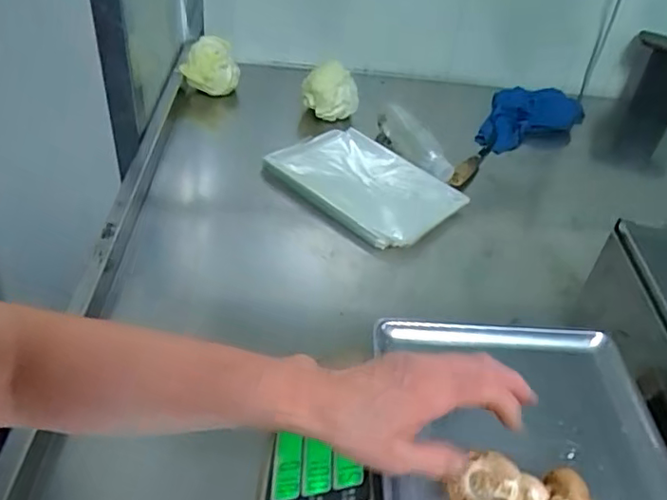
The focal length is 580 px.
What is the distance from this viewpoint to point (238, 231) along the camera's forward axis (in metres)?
1.390

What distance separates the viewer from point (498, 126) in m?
1.045

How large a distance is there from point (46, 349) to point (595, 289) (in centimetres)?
62.4

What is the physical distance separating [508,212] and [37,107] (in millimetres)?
836

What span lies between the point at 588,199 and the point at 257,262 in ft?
2.491

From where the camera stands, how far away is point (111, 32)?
782 mm

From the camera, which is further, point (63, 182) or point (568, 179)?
point (568, 179)

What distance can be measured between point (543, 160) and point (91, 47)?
0.808m

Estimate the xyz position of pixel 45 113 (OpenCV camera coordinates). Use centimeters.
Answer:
(-44.8, -21.3, 90.4)

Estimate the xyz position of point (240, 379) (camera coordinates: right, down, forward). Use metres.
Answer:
(-0.061, 0.085, 0.384)

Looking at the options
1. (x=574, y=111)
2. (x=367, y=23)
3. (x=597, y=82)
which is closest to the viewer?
(x=574, y=111)

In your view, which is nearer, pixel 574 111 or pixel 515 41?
pixel 574 111

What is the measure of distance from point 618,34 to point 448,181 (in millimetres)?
593

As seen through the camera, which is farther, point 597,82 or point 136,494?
point 597,82

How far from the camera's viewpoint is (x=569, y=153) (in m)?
1.132

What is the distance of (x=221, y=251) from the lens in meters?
1.413

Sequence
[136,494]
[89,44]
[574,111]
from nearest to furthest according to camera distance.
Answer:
[136,494]
[89,44]
[574,111]

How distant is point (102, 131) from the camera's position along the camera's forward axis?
91.1 cm

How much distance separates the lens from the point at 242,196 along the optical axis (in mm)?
1349

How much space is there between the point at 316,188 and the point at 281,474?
441 mm

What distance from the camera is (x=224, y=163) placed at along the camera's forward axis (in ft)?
4.295

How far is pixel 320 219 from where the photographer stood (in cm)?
85.4

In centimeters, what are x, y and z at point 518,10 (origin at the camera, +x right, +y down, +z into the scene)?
(42.8, -55.4, 132.0)
